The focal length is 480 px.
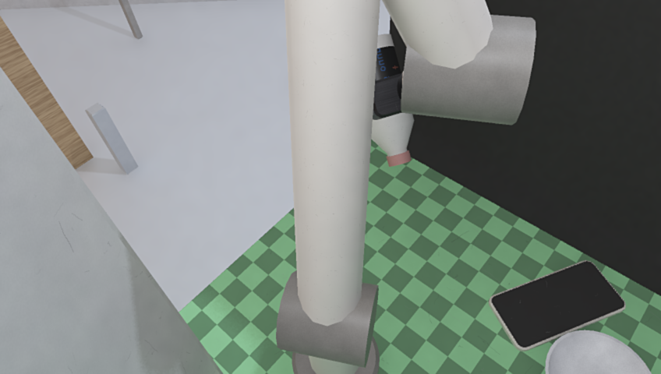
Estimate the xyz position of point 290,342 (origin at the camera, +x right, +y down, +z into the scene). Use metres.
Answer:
(-0.033, 0.129, 0.399)

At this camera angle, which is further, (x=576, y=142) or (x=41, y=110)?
(x=41, y=110)

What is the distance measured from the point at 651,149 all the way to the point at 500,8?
217 millimetres

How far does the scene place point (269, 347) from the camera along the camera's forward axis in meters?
0.54

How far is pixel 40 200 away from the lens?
0.19m

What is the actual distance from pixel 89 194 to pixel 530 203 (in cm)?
59.5

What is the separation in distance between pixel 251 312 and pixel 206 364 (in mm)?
184

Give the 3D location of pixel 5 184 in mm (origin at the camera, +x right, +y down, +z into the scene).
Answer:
(-117, -1, 172)

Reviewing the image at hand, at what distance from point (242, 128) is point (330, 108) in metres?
1.88

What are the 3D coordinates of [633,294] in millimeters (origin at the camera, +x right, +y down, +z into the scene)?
(351, 124, 557)

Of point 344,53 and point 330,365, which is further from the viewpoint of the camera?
point 330,365

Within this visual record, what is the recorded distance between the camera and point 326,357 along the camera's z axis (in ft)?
1.31

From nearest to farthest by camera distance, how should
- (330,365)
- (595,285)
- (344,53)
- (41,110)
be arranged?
(344,53)
(330,365)
(595,285)
(41,110)

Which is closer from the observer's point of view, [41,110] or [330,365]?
[330,365]

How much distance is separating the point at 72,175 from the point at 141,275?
0.267 feet

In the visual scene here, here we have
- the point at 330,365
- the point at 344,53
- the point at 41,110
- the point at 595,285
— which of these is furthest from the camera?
the point at 41,110

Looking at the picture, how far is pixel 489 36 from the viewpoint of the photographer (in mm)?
293

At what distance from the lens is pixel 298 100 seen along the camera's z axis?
0.931ft

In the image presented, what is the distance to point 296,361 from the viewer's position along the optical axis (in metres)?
0.50

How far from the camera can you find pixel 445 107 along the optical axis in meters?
0.32

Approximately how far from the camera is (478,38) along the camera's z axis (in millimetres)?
287

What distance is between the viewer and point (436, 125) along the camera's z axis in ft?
2.31

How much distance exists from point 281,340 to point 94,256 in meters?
0.21
